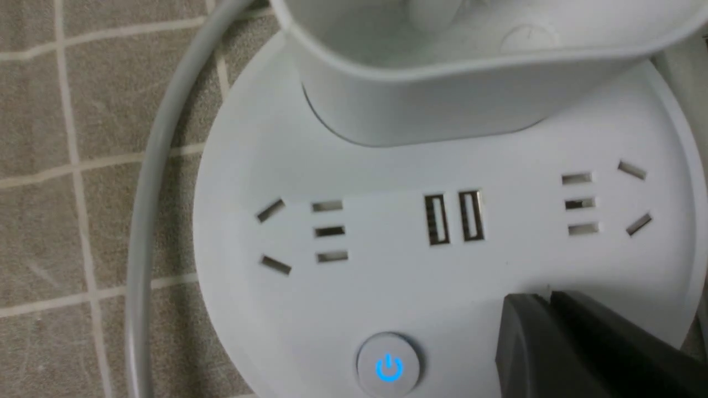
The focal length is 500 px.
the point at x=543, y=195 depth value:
4.8 inches.
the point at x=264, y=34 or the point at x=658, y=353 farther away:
The point at x=264, y=34.
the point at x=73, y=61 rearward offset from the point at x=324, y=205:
1.2 inches.
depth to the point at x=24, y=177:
6.0 inches.
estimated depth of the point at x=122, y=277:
5.9 inches.
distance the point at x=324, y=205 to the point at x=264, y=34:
2.6 inches.
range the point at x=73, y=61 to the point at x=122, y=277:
2.7 inches.
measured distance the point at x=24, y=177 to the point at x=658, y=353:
6.7 inches.
